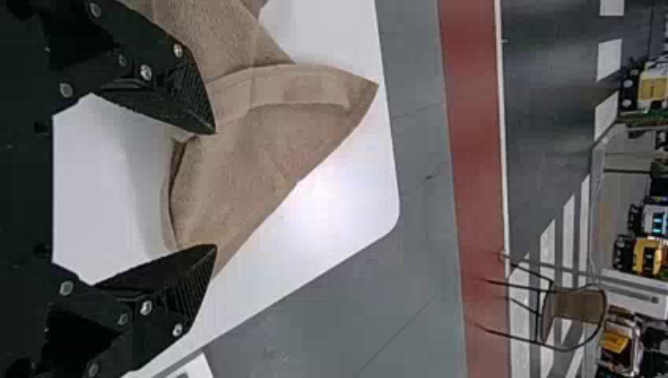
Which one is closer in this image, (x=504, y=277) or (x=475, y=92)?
(x=475, y=92)

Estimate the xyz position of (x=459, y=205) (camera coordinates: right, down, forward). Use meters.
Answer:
(0.848, 0.127, 2.413)

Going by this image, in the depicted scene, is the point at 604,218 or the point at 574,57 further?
the point at 604,218

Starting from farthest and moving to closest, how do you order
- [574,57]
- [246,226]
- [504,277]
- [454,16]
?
[574,57] → [504,277] → [454,16] → [246,226]

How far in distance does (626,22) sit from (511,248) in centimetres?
624.5

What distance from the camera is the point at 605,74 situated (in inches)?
223.45

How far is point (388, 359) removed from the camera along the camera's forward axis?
1.977 metres

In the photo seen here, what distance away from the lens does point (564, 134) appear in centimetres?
425.5

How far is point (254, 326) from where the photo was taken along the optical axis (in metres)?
1.330

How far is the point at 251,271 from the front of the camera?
1.237ft

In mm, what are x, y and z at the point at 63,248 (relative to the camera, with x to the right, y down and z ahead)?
(-215, 47, 264)

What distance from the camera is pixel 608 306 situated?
609.7cm

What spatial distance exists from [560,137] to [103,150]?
482.5 centimetres

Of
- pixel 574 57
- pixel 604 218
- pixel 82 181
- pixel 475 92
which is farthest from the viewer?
pixel 604 218

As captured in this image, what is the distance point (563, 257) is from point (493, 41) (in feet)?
11.377

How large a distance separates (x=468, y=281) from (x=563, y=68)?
9.796ft

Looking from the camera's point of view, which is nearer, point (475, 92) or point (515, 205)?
point (475, 92)

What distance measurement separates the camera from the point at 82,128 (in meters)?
0.266

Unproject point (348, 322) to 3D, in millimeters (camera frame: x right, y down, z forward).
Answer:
(49, 674, 1709)

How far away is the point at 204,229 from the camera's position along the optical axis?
0.321 m

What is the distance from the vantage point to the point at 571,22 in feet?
13.171

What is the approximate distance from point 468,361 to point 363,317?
1.571m

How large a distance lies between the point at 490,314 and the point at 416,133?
2.011 meters
